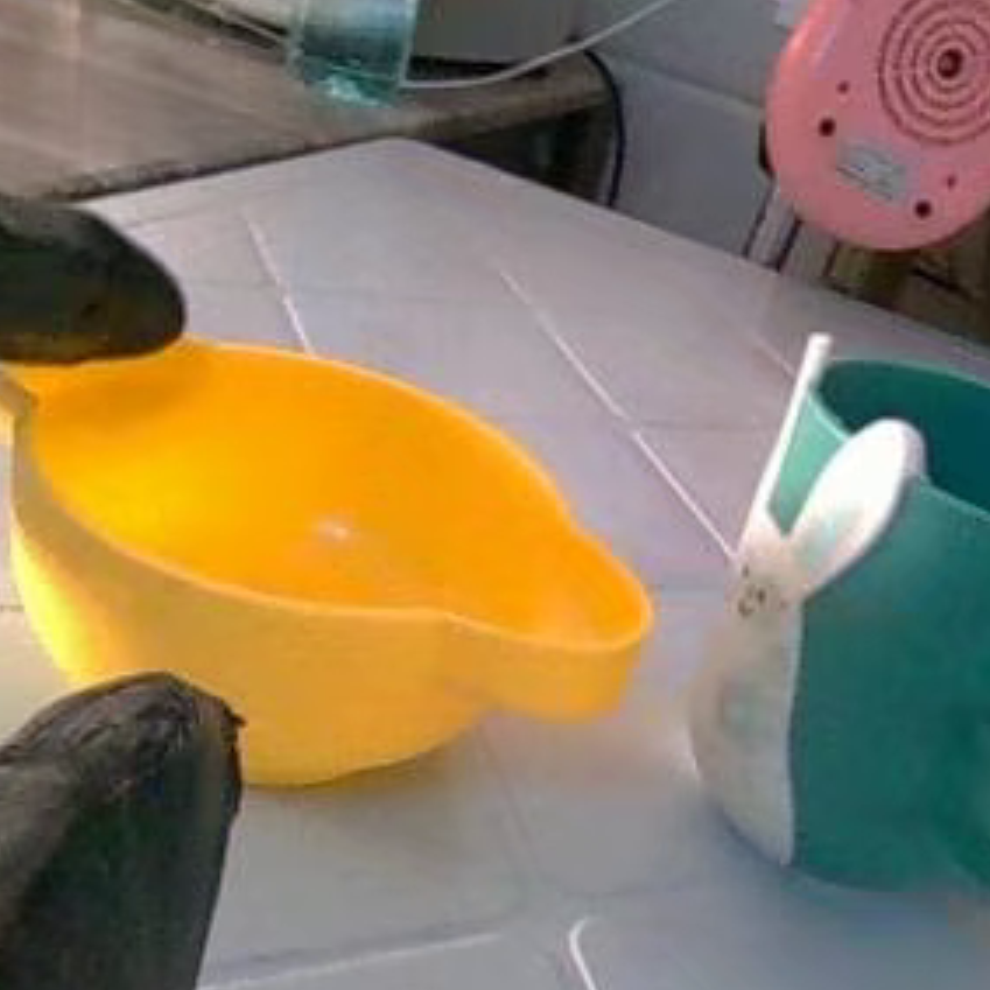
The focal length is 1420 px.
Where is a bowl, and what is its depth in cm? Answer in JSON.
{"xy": [295, 547], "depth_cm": 32.3}
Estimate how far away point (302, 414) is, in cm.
32.1
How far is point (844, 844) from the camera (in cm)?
28.1
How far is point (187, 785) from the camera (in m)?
0.092
